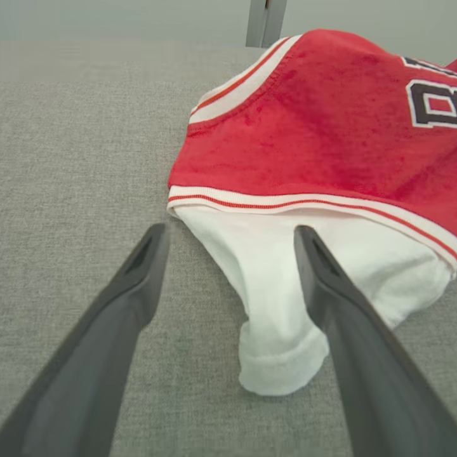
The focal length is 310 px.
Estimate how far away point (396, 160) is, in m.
0.176
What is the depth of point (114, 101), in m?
0.261
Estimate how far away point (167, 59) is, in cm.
33.8
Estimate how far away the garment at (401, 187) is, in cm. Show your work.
Actual span: about 15.7 cm
Edges: (312, 31), (452, 277)
Apparent span = sqrt((452 - 312)^2 + (277 - 31)^2) = 283 px
Depth = focal length * actual span / apparent span = 310 * 15.7 / 283 = 17.2 cm
